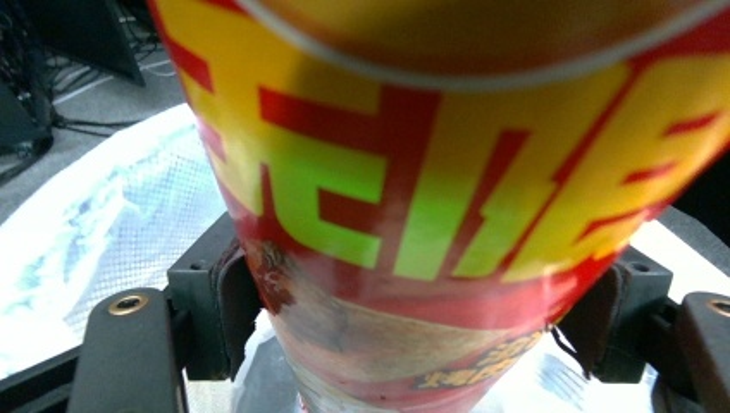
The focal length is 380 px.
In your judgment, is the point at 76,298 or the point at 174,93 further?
the point at 174,93

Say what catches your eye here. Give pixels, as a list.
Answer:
- red-and-yellow canister (414, 215)

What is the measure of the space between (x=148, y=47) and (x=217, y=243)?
81.97 inches

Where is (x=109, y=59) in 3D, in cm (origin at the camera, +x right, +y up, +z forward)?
(-95.5, 55.1, 138.3)

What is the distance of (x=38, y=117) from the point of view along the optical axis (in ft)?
4.261

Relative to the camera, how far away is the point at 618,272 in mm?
71

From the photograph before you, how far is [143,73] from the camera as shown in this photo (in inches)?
64.37

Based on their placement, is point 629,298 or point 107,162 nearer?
point 629,298

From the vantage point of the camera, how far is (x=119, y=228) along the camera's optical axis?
0.546 feet

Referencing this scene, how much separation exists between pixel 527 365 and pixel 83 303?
40.0cm

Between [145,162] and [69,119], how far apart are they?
64.81 inches

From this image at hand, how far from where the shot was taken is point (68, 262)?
141 mm

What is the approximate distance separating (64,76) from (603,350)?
209.0 cm

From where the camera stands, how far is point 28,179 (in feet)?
4.080

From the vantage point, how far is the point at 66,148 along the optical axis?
4.387 ft

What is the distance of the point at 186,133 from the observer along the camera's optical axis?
188mm

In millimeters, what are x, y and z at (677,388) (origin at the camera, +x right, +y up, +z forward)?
(54, -31, 64)

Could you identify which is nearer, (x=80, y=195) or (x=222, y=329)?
(x=222, y=329)
